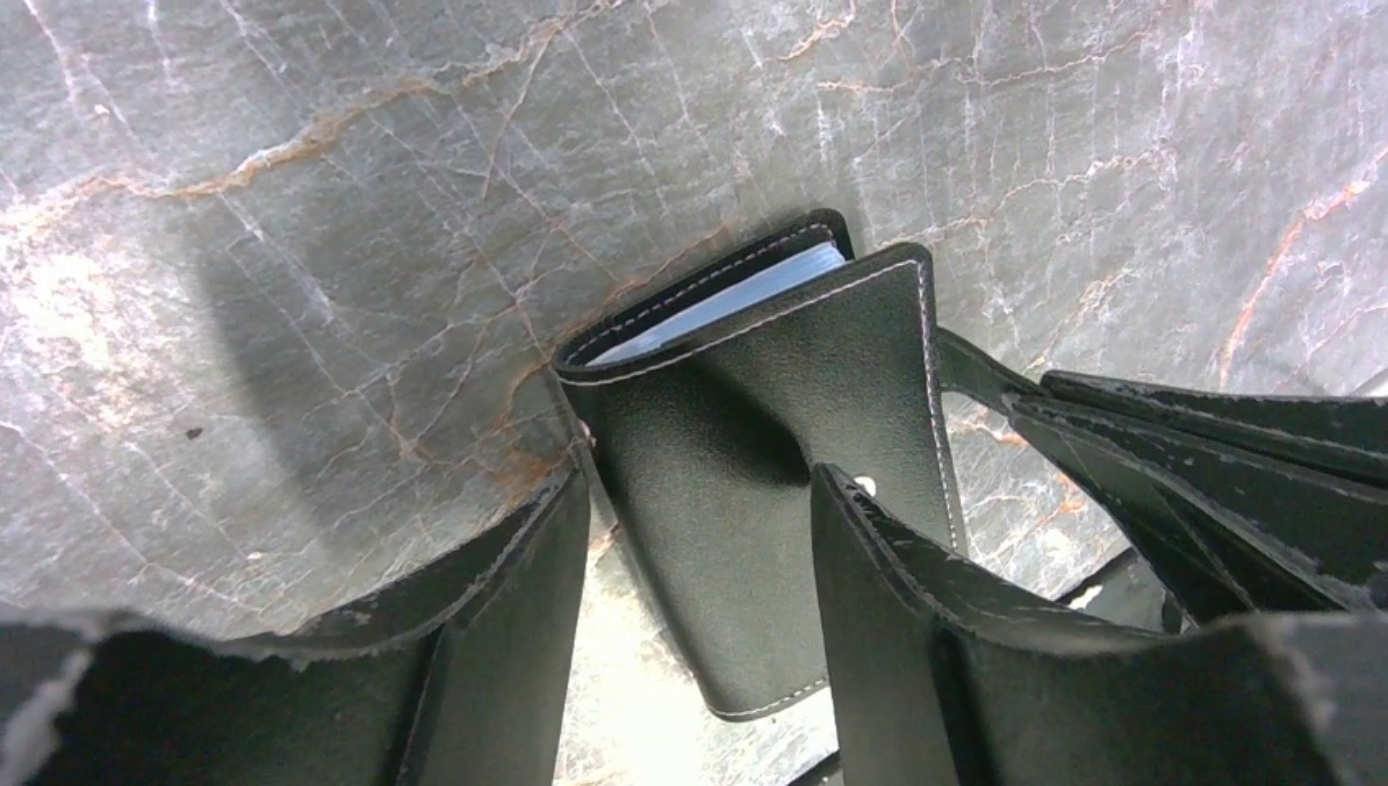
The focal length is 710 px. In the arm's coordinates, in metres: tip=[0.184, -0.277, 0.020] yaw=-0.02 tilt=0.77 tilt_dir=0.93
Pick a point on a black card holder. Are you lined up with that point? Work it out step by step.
Black card holder: pixel (797, 385)
Going straight down, the gripper lands at: (696, 483)
Offset right in the picture ≈ 0.017 m
Offset up in the picture ≈ 0.021 m
Picture right, in the arm's axes = (cos(yaw), sin(yaw)) = (cos(-0.02), sin(-0.02)) = (1.000, -0.020)
Picture up, in the arm's axes = (-sin(yaw), cos(yaw)) = (0.020, 1.000)
Move = offset right · picture right + offset up · picture up = 0.017 · (1.000, -0.020) + 0.021 · (0.020, 1.000) = (0.017, 0.021) m
Goal = tip + move = (0.184, -0.277) + (0.017, 0.021) = (0.201, -0.256) m
Length of the move = √(0.017² + 0.021²) = 0.027 m
Lined up (within 0.02 m)? 0.027 ≥ 0.02, so no
